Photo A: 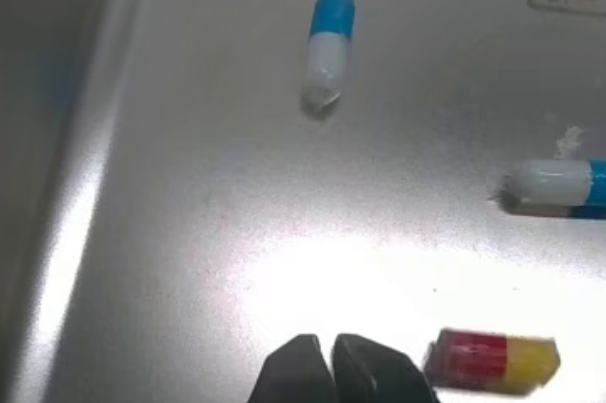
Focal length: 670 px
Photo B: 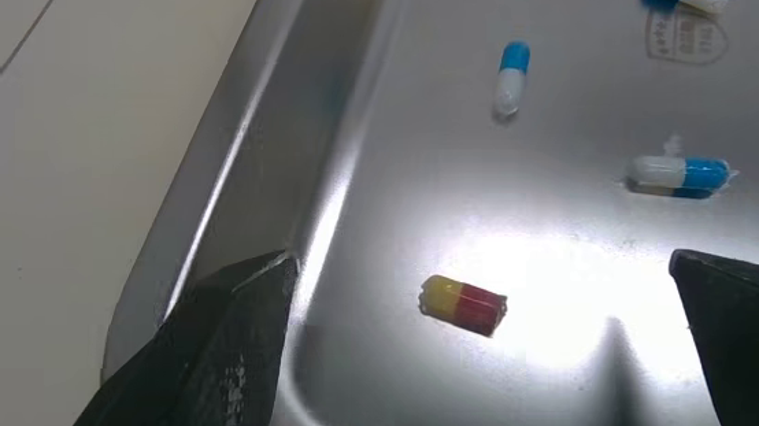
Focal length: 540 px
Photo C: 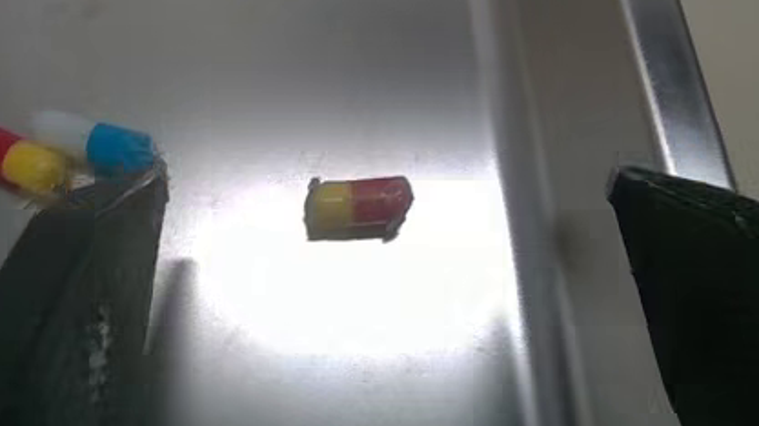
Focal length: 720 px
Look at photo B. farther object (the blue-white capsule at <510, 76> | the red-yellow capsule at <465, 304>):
The blue-white capsule.
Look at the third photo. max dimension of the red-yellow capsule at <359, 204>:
18 millimeters.
